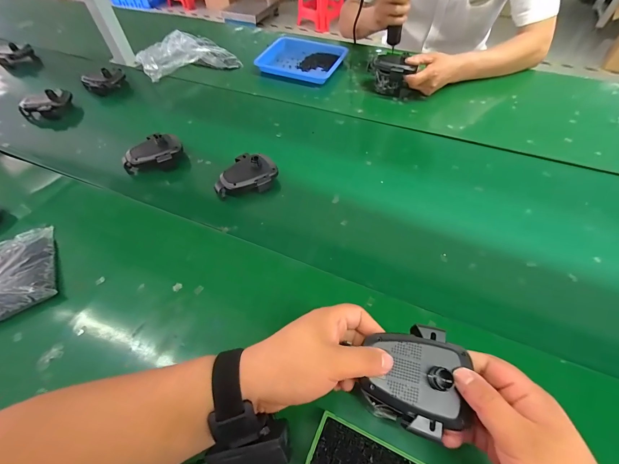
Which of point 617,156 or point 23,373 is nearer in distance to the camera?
point 23,373

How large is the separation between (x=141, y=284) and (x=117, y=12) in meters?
0.854

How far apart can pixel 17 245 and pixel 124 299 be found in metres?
0.205

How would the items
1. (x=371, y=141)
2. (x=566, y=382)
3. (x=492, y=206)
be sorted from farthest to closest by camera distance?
1. (x=371, y=141)
2. (x=492, y=206)
3. (x=566, y=382)

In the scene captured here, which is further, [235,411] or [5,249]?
[5,249]

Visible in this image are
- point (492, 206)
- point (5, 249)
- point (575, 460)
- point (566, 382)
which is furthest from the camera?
point (492, 206)

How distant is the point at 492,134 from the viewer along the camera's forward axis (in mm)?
613

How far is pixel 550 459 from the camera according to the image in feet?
0.635

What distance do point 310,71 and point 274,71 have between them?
0.103 metres

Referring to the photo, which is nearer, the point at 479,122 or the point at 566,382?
the point at 566,382

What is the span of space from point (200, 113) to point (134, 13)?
46.3 centimetres

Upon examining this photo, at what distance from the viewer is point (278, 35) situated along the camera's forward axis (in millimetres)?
928

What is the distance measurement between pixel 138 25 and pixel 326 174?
0.803 meters

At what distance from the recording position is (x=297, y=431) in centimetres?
32.0

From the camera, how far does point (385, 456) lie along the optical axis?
0.925 feet

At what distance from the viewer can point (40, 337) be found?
0.369m

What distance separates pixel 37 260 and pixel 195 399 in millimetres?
379

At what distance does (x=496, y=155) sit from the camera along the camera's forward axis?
58.2cm

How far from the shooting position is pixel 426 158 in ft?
1.958

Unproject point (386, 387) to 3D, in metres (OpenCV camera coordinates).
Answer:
(0.068, 0.136, 0.251)

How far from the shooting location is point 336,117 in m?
0.670

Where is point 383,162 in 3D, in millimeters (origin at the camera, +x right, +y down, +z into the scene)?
(157, -147, 609)

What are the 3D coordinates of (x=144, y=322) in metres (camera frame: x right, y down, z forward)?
(-0.222, 0.122, 0.384)
